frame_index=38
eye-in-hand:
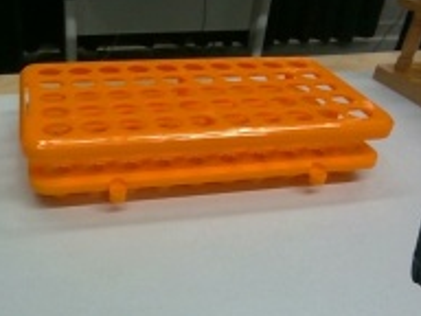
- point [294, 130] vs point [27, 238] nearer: point [27, 238]
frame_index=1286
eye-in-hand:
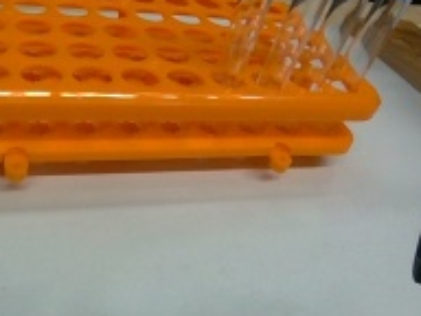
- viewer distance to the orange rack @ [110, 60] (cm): 22
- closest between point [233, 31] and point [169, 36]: point [233, 31]
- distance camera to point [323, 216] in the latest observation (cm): 26
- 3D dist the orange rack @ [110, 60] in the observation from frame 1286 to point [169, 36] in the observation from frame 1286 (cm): 5
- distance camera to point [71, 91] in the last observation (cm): 20
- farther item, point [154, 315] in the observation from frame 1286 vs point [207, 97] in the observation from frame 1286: point [207, 97] in the observation from frame 1286
